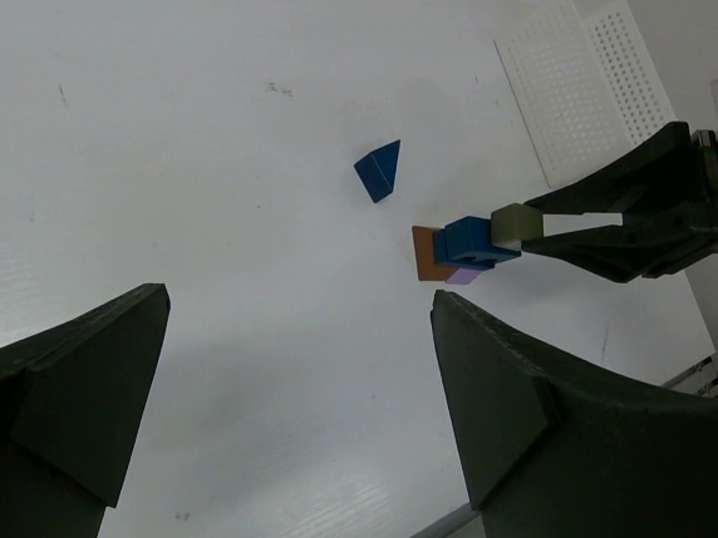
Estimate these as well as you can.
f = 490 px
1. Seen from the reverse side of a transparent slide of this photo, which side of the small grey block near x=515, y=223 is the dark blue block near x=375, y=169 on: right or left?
Right.
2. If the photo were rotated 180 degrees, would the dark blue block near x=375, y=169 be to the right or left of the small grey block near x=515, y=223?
Right.
